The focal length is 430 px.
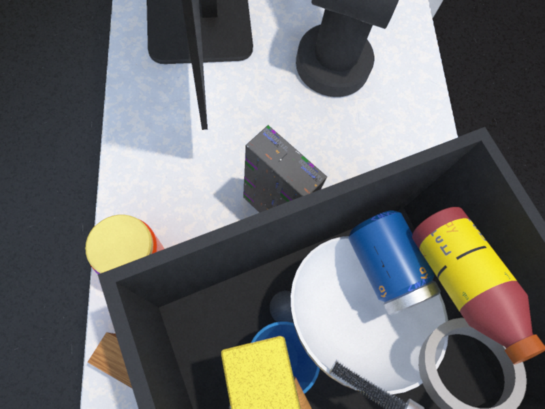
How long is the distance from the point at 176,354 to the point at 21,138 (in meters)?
1.277

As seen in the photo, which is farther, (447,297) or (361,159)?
(361,159)

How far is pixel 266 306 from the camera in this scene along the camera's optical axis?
0.582m

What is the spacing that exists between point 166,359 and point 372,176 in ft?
0.972

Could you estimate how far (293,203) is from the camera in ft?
1.317

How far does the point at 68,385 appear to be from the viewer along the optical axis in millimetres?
1262

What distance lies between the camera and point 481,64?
1.760 metres

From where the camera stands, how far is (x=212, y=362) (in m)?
0.554

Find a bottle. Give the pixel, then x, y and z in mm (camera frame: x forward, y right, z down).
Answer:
(478, 282), at (391, 186, 70)

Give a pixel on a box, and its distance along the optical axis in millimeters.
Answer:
(276, 172), 464 millimeters

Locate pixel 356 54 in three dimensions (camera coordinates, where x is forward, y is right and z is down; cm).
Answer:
(64.4, 12.5, -22.4)

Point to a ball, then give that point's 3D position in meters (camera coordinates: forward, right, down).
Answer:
(281, 307), at (0.543, 0.012, 0.129)

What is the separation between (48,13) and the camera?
1674 millimetres

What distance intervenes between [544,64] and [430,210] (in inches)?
63.90

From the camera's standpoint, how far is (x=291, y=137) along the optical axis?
2.201ft

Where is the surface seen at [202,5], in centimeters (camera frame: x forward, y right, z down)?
(69.3, -11.2, -31.9)

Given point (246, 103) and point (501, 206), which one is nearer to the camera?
point (501, 206)

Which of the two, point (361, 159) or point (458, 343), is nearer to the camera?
point (458, 343)

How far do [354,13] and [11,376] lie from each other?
4.397ft

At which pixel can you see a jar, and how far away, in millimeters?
(393, 262), 450 millimeters

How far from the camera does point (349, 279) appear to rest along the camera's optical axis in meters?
0.544
